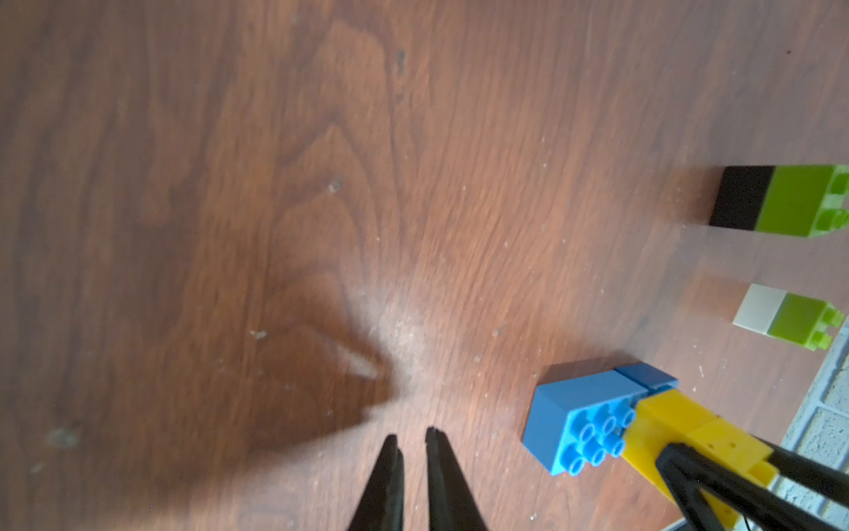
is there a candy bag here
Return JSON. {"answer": false}
